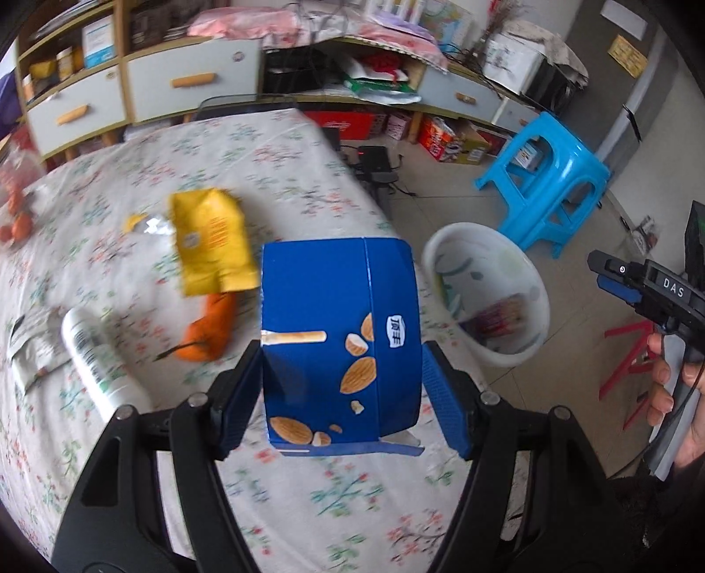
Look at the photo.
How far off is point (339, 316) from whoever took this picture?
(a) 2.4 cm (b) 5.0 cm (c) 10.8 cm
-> (c) 10.8 cm
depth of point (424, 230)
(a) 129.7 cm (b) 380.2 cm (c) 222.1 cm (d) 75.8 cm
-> (d) 75.8 cm
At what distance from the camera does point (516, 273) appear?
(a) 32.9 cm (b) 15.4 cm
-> (a) 32.9 cm
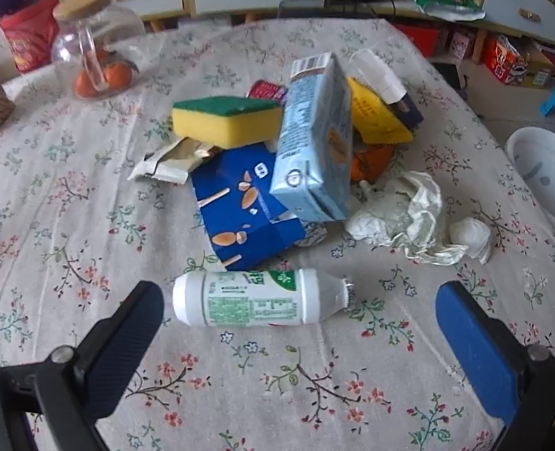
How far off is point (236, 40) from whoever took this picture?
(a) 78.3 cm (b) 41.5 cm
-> (b) 41.5 cm
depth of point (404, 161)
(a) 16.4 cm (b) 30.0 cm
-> (b) 30.0 cm
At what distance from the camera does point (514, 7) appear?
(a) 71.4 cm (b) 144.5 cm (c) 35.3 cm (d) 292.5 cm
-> (a) 71.4 cm
